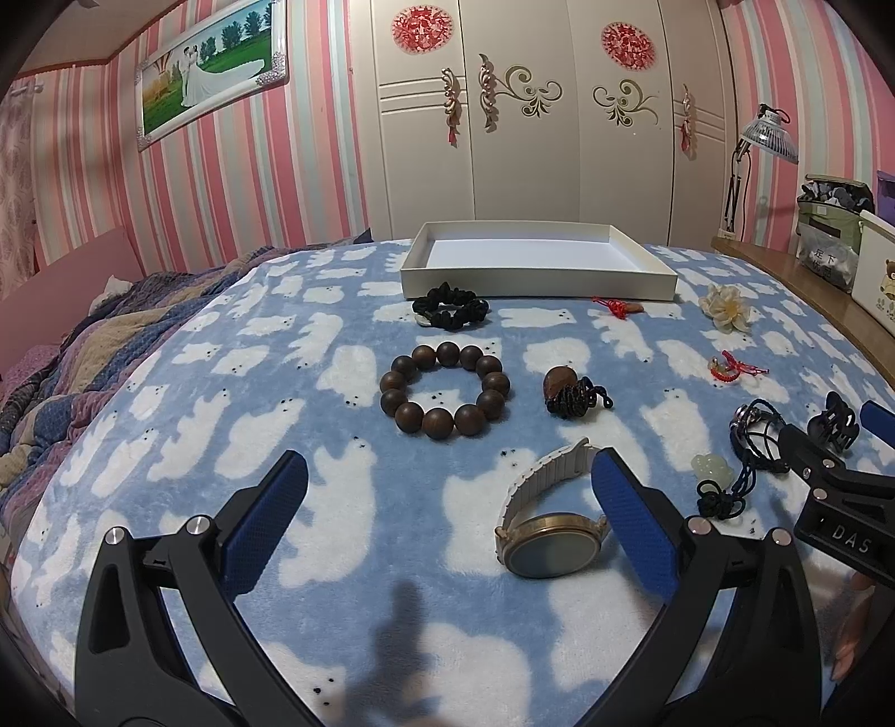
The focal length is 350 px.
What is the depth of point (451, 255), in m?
0.498
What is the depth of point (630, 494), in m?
0.081
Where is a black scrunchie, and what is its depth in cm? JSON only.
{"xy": [474, 308], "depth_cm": 32.2}
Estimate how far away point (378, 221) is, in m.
1.213
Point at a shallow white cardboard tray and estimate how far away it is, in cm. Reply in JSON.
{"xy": [495, 258], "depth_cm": 47.7}
